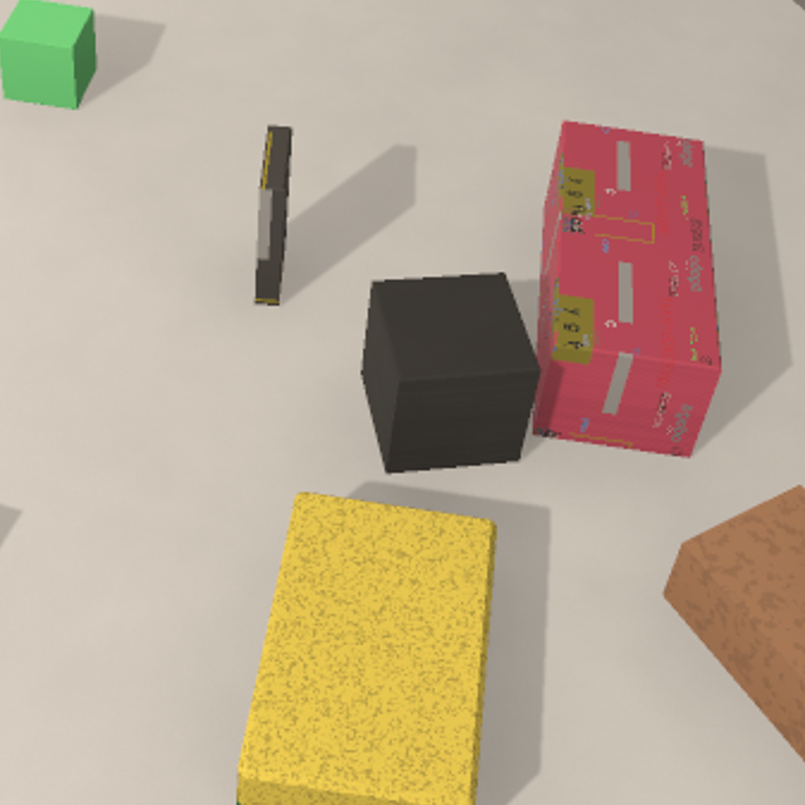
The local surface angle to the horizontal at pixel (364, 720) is 0 deg.
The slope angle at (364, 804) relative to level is 89 deg.
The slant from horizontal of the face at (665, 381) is 90 deg.
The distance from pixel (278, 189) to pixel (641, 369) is 13cm.
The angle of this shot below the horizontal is 47 deg.
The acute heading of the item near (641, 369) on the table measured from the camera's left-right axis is 84 deg.
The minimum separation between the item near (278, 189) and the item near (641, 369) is 9cm.
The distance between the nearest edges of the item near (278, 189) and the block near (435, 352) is 4cm.
